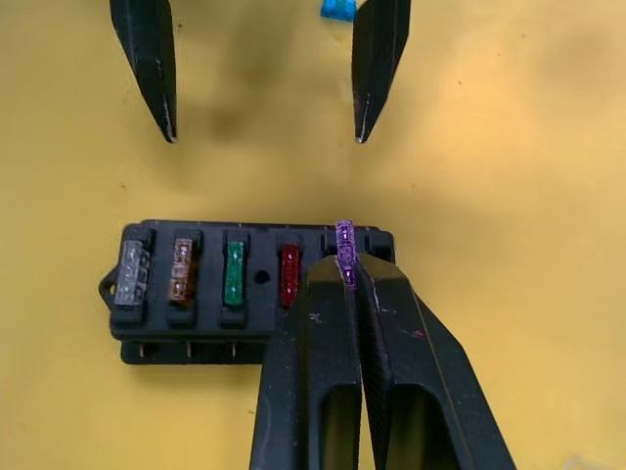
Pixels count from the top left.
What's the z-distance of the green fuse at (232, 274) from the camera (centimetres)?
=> 11.5 centimetres.
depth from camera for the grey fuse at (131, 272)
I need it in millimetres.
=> 112 millimetres.
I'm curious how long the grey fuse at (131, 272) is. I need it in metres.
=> 0.020 metres.
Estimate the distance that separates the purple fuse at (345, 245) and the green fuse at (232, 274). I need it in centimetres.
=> 3.6 centimetres.
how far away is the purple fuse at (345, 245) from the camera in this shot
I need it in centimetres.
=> 10.4 centimetres.
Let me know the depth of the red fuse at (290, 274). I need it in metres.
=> 0.118 metres.
